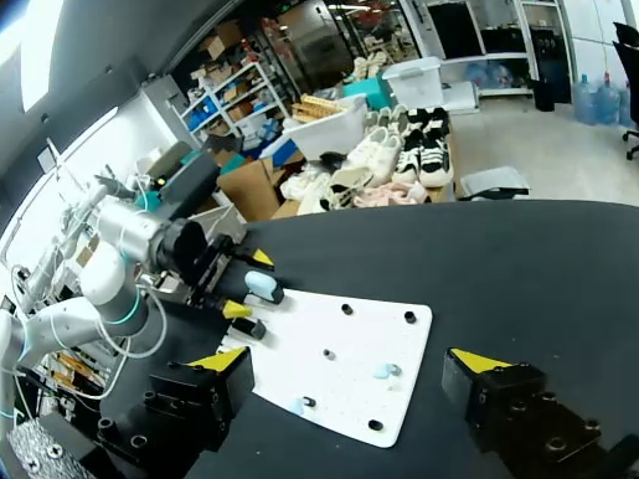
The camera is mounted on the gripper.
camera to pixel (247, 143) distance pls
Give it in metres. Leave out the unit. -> 3.62
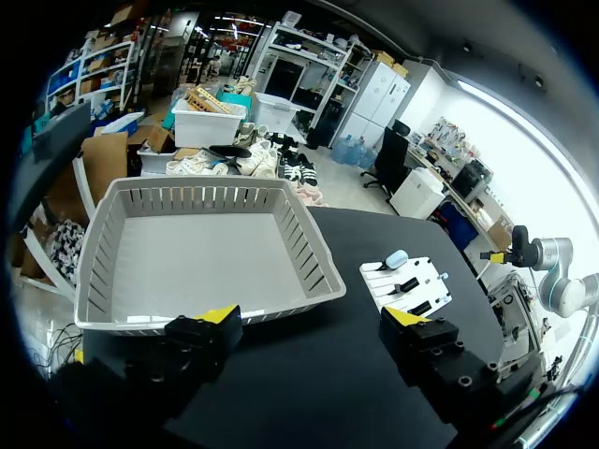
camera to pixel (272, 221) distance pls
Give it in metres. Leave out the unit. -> 0.39
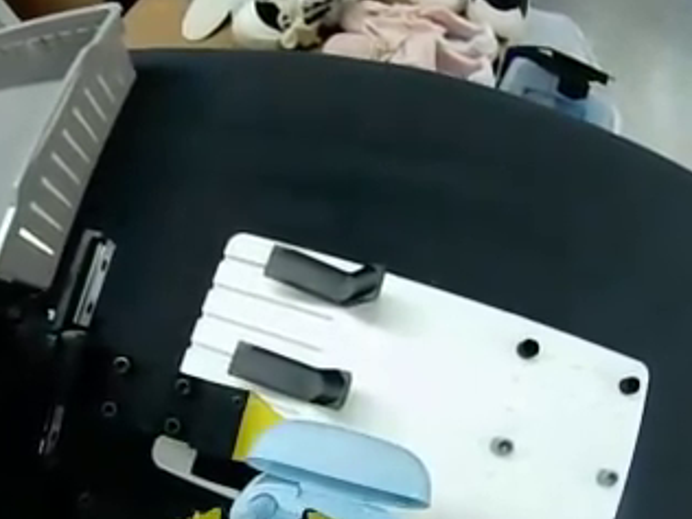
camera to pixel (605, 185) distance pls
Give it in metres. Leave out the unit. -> 0.32
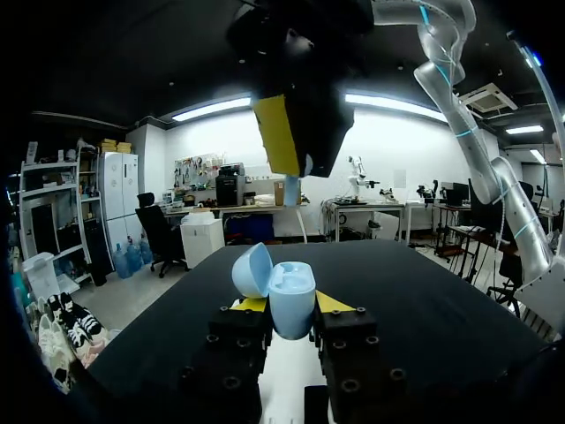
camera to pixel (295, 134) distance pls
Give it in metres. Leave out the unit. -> 0.07
